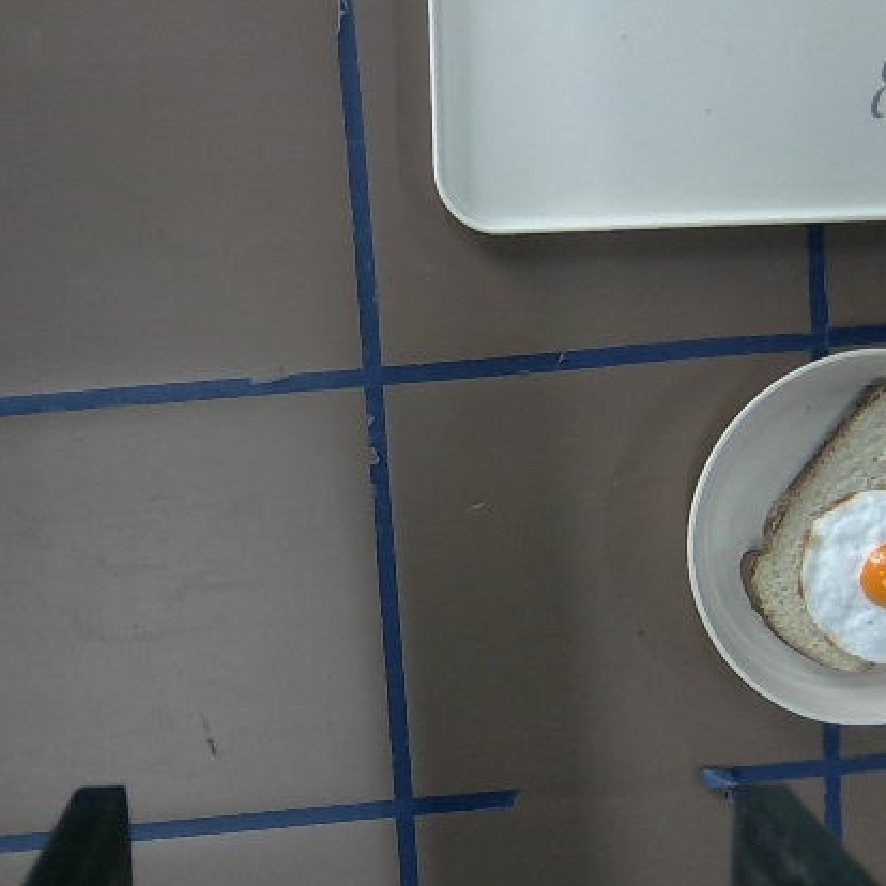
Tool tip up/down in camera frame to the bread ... Up.
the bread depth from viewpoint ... 0.513 m.
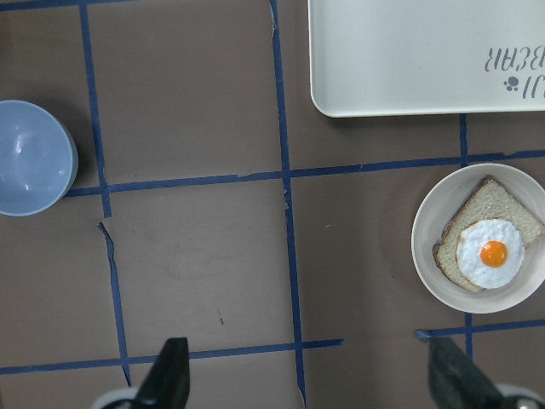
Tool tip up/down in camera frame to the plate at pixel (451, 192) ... Up.
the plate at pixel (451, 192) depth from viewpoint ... 0.523 m.
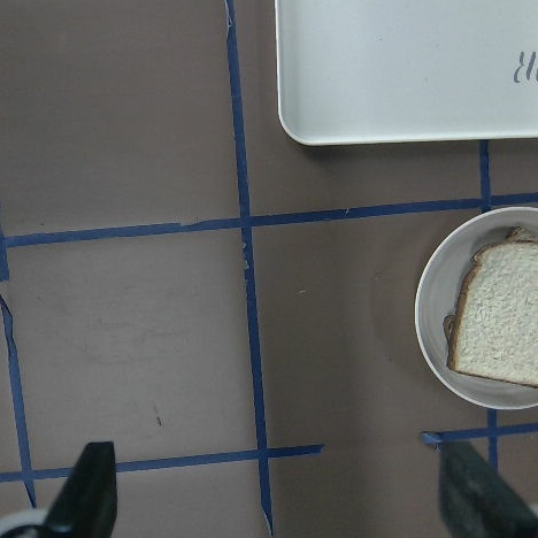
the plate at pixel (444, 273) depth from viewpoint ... 0.528 m.
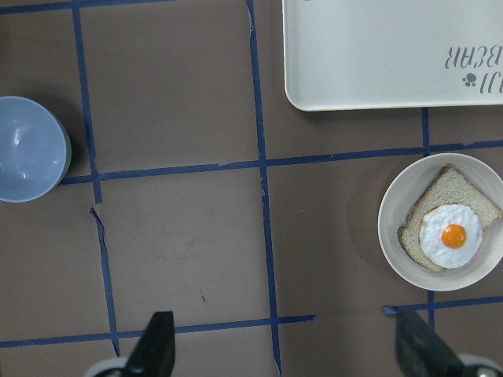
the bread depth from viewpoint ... 0.515 m.
